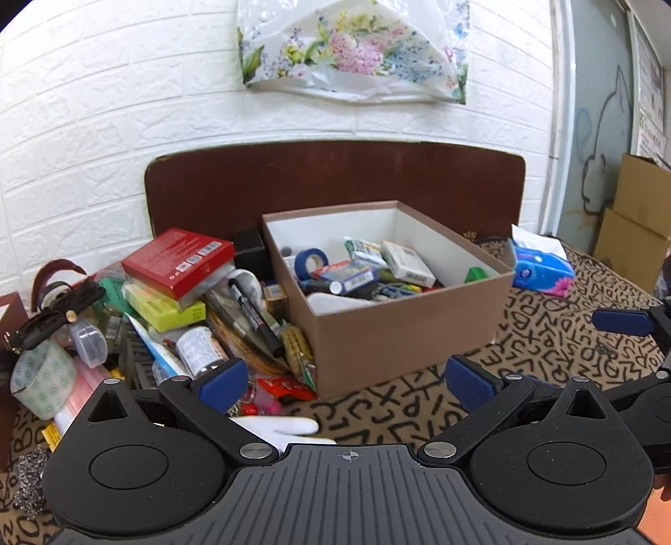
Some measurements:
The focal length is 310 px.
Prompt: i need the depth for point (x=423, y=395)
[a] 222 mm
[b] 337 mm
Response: b

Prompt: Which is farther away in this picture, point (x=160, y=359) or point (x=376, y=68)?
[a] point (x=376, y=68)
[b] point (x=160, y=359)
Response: a

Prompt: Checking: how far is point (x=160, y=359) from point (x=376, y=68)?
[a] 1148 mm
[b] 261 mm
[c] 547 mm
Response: c

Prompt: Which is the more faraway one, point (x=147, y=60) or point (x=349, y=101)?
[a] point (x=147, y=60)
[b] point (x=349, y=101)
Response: b

